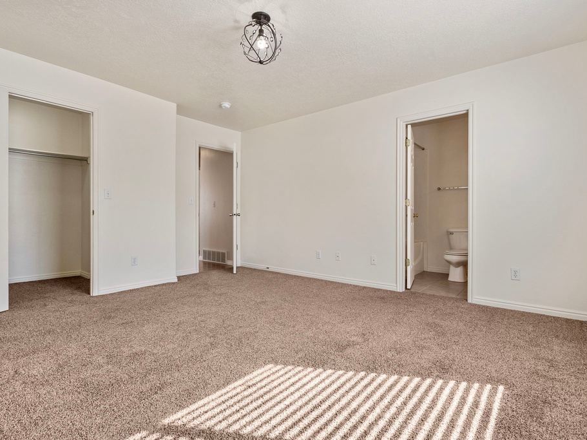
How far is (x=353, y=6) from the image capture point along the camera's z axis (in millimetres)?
2234

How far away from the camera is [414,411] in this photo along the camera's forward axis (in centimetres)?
139

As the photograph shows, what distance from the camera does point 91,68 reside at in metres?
3.28

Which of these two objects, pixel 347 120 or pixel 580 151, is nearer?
pixel 580 151

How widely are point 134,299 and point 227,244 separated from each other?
2.59 meters

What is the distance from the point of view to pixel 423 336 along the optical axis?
2285 millimetres

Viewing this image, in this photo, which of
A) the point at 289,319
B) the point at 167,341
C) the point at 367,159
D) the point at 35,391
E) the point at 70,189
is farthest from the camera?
the point at 70,189

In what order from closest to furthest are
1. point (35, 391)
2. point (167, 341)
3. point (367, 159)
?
point (35, 391)
point (167, 341)
point (367, 159)

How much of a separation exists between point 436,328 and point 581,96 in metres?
2.30

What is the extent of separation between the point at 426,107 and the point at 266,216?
2.81 m

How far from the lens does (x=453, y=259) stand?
13.6 feet

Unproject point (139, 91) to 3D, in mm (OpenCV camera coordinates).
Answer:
(-1826, -1525, 3866)

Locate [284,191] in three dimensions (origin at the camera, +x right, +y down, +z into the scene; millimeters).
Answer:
(-132, -443, 4883)

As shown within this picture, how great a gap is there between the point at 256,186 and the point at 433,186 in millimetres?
2936

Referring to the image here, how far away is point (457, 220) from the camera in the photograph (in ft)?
16.2

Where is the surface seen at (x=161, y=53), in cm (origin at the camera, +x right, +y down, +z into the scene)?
(-120, -151, 295)

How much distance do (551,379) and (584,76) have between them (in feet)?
8.18

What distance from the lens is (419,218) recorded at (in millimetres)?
5301

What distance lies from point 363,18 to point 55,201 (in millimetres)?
4655

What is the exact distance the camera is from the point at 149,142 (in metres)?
4.00

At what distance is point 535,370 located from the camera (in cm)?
175

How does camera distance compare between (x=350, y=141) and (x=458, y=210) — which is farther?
(x=458, y=210)
